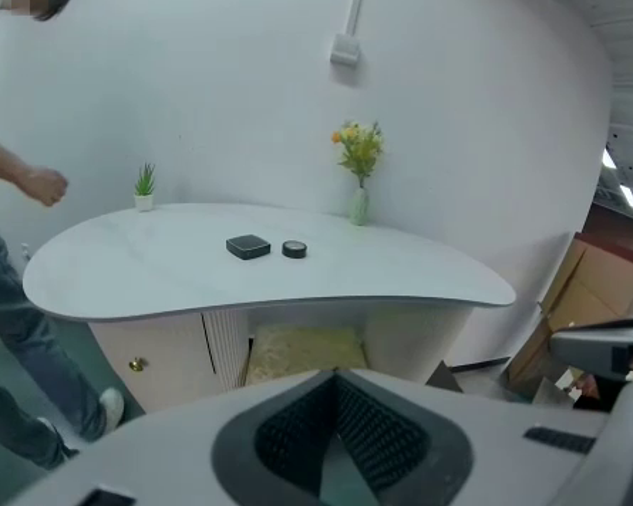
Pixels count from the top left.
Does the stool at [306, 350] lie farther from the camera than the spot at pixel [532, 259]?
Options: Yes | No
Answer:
No
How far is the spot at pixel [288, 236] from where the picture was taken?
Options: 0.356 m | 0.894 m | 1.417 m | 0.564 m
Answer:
0.564 m
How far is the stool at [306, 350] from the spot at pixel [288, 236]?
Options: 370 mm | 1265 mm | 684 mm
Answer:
370 mm
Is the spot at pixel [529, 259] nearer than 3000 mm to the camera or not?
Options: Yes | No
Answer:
Yes
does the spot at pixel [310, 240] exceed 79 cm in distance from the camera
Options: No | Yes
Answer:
No
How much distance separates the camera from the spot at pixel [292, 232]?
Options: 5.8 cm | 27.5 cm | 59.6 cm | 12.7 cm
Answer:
59.6 cm
